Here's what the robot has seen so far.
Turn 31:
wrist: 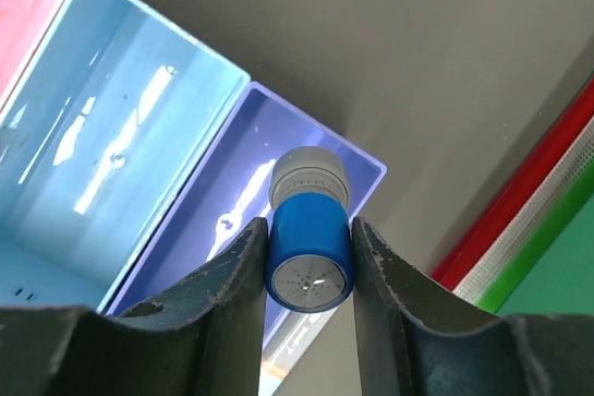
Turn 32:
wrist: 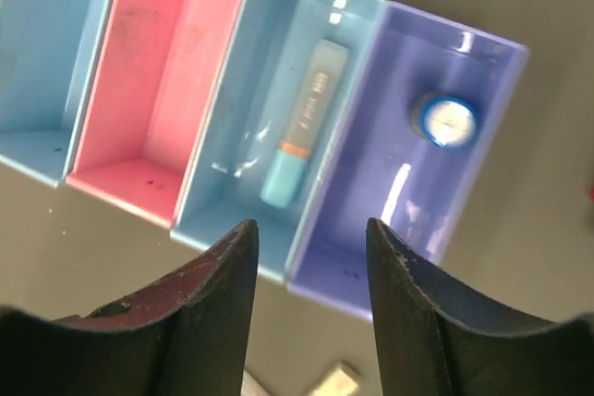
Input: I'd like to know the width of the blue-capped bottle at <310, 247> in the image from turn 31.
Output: 2.5 cm
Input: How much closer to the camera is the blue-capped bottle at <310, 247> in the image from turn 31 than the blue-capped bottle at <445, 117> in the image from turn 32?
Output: 10.7 cm
